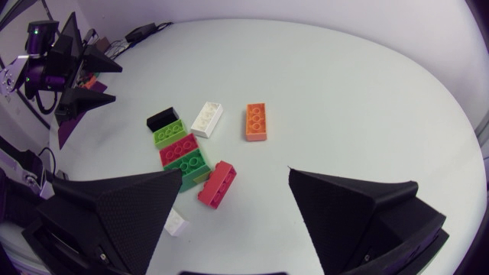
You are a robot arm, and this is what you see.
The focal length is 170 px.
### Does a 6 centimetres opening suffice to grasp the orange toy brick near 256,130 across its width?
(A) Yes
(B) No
A

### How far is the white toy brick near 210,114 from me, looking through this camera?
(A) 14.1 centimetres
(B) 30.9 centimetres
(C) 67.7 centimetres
B

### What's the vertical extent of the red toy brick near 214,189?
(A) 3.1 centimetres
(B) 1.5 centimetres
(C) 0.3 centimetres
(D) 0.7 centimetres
A

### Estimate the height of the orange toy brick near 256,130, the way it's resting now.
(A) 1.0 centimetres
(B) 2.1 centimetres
B

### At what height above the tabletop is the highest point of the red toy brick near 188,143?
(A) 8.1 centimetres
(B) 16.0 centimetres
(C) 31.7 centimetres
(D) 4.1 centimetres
D

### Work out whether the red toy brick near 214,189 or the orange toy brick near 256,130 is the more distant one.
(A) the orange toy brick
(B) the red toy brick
A

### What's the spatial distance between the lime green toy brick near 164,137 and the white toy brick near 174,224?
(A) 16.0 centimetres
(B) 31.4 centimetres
A

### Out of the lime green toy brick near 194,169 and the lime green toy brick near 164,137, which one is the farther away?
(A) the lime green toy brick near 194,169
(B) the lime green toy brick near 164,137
B

